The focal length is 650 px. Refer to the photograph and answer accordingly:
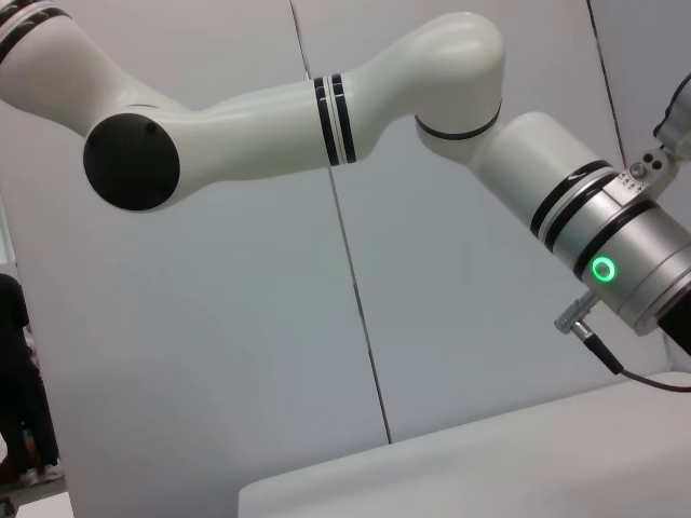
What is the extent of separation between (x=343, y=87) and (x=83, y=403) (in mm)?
567

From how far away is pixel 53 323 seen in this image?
80.7cm

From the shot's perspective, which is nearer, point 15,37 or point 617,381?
point 15,37

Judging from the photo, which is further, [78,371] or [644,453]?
[78,371]

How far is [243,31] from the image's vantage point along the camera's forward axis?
33.54 inches

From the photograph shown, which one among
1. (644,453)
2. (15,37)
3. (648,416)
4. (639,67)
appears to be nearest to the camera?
(15,37)

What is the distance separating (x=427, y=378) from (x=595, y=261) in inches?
19.32

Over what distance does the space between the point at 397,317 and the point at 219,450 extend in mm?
284

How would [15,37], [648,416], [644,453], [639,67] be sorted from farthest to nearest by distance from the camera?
[639,67]
[648,416]
[644,453]
[15,37]

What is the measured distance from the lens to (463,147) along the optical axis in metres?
0.468

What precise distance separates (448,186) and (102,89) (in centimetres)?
53.1

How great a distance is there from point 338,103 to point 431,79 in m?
0.065

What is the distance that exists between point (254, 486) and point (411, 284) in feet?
1.060

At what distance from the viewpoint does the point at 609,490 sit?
564 mm

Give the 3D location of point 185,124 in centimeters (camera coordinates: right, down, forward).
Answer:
(-11.1, -9.0, 43.3)

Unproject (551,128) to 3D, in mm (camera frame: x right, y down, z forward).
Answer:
(137, -91, 454)

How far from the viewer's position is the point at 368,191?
870mm

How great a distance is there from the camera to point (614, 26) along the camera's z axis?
87.0cm

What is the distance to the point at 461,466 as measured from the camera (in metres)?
0.704

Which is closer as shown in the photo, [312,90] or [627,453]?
[312,90]

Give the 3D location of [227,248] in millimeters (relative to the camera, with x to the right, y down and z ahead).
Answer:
(-161, -15, 840)

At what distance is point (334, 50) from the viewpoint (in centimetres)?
86.8

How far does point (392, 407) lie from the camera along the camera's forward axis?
871mm
